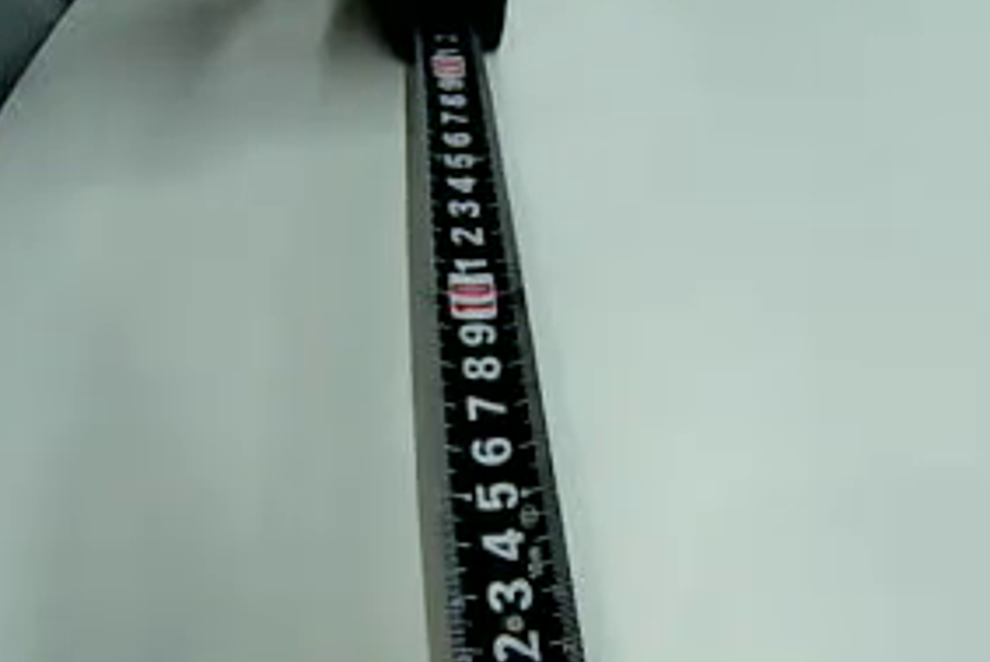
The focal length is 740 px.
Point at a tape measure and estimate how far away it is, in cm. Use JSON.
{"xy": [495, 520], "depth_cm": 13.1}
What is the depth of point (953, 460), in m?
0.163
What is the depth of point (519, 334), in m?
0.163
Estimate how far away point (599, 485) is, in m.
0.161
